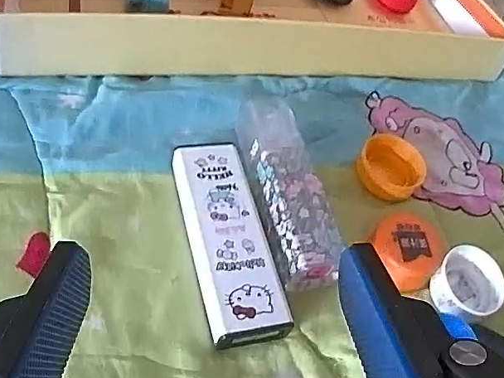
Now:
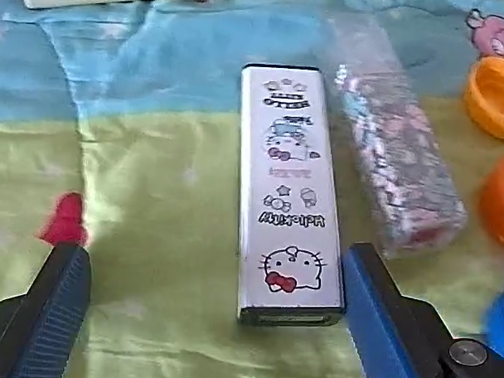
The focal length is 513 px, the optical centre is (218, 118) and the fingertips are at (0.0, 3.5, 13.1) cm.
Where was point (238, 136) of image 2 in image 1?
[174, 196]
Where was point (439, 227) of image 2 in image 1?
[327, 267]
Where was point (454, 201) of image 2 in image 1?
[340, 247]
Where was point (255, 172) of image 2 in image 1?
[204, 231]
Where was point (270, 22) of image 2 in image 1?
[200, 102]
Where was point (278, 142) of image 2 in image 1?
[215, 207]
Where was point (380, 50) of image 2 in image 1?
[287, 129]
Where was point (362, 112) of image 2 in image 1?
[269, 178]
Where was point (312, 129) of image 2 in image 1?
[238, 193]
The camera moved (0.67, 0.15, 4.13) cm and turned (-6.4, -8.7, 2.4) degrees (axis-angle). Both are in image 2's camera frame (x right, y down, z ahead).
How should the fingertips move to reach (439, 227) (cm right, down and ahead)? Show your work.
Same point in image 1: (327, 267)
Lens distortion: too large to triangulate
Depth ~ 12.1 cm
Right of the camera ~ 5.7 cm
Down from the camera ~ 2.8 cm
Offset = (right, down, depth) - fingertips = (5.7, 2.8, 12.1) - (0.0, 3.5, 13.1) = (5.7, -0.7, -1.0) cm
Between the fingers? no
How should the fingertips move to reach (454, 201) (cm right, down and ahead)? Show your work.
Same point in image 1: (340, 247)
Lens distortion: too large to triangulate
Depth ~ 12.4 cm
Right of the camera ~ 6.2 cm
Down from the camera ~ 2.2 cm
Offset = (right, down, depth) - fingertips = (6.2, 2.2, 12.4) - (0.0, 3.5, 13.1) = (6.2, -1.3, -0.7) cm
Between the fingers? no
